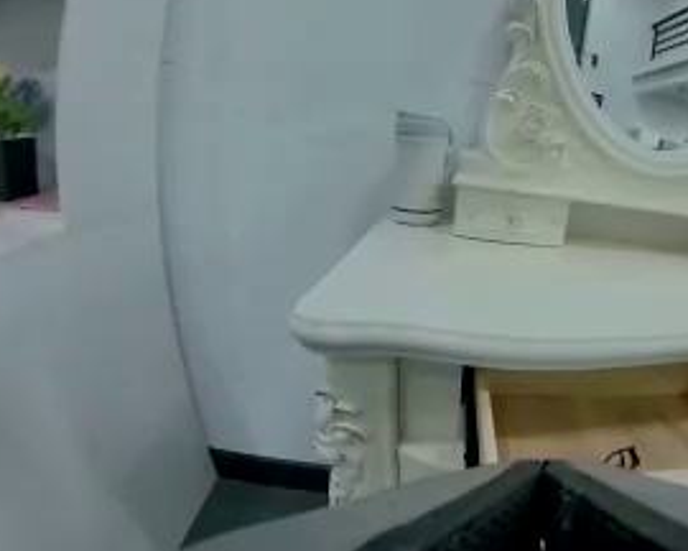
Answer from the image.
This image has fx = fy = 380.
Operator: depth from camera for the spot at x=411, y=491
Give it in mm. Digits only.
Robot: 90
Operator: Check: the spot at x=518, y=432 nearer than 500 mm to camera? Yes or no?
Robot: yes
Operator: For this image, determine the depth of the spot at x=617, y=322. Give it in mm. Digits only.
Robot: 280
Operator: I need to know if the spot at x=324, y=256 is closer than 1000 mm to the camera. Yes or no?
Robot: yes
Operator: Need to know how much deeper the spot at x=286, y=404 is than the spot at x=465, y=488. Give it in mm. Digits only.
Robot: 859
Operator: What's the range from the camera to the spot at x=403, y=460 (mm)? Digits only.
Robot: 382
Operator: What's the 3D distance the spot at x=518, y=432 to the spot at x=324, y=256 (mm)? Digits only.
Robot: 532
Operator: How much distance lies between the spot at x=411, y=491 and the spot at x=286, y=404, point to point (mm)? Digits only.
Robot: 903
